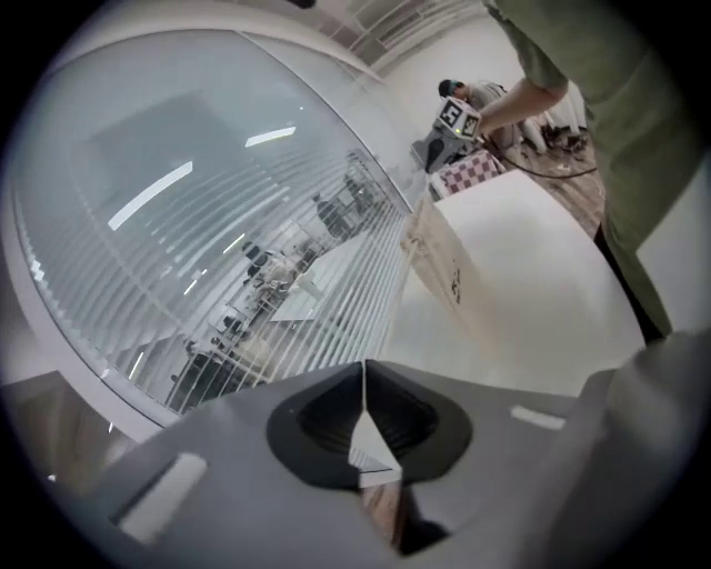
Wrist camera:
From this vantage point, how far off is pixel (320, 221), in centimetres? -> 43.5 cm.
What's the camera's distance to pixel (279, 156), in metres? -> 0.371 m.
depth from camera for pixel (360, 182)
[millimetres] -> 590 mm.
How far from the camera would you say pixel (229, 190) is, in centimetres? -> 27.7 cm.
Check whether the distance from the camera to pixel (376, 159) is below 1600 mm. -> Yes.
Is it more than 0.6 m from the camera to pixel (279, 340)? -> No.
